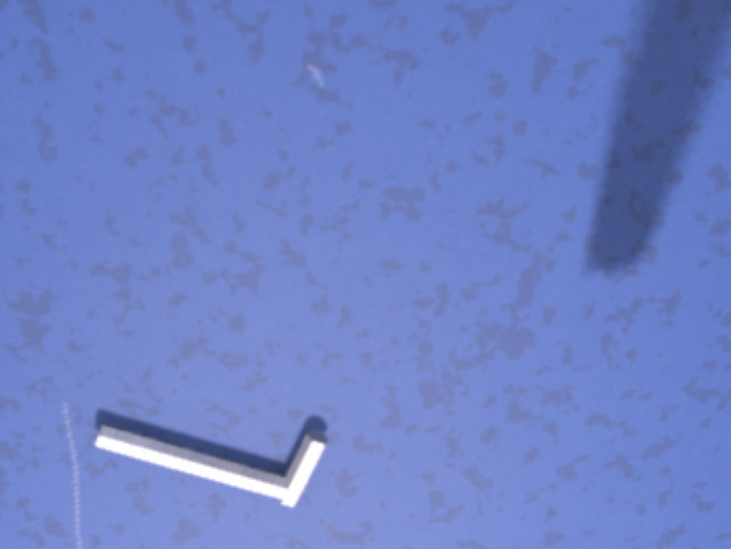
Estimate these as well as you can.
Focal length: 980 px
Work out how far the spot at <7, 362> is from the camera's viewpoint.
14.4 centimetres

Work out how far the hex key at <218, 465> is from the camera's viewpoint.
15.4 centimetres

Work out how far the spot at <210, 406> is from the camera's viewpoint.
15.2 centimetres

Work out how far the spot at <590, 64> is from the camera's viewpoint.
13.0 centimetres

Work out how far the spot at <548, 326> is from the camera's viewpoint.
15.0 centimetres

